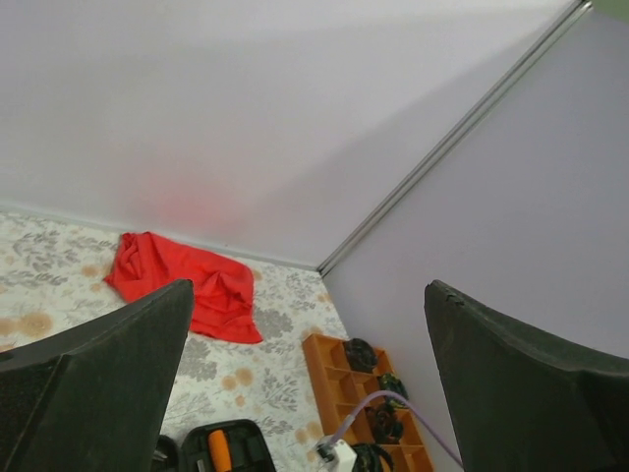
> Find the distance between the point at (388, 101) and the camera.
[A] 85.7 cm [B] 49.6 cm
A
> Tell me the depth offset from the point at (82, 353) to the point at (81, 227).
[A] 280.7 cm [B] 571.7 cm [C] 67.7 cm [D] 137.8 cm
C
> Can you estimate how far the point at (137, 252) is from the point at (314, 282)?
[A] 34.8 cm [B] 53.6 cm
B
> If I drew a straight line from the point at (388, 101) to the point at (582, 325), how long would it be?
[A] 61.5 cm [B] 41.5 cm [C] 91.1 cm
A
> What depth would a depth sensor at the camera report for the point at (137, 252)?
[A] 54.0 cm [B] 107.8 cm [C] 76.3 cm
C
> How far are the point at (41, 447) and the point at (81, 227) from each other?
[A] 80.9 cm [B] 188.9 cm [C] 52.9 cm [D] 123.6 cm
A
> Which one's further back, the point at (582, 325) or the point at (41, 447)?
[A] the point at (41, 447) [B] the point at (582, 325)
B
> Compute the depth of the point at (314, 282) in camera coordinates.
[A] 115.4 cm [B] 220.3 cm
A
